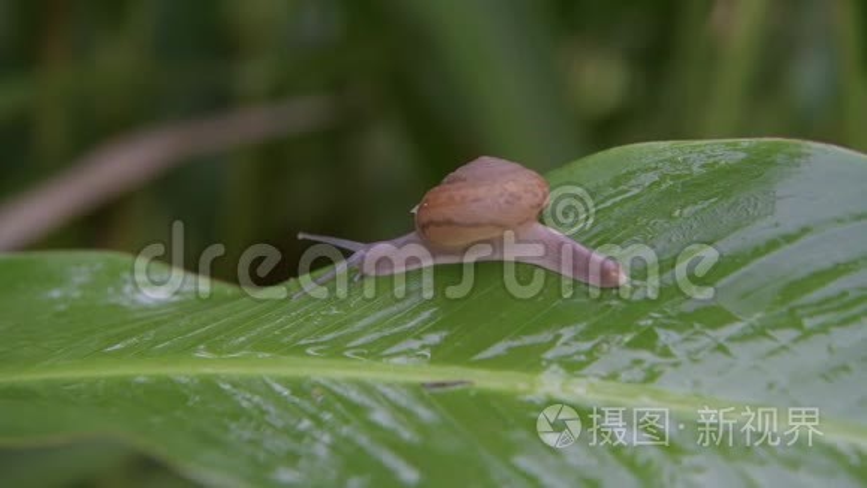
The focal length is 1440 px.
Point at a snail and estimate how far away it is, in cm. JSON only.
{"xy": [483, 228], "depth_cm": 15.7}
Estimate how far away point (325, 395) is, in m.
0.133
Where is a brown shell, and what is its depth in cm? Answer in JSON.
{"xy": [480, 202], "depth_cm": 15.8}
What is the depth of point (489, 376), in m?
0.134
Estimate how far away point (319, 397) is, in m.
0.133
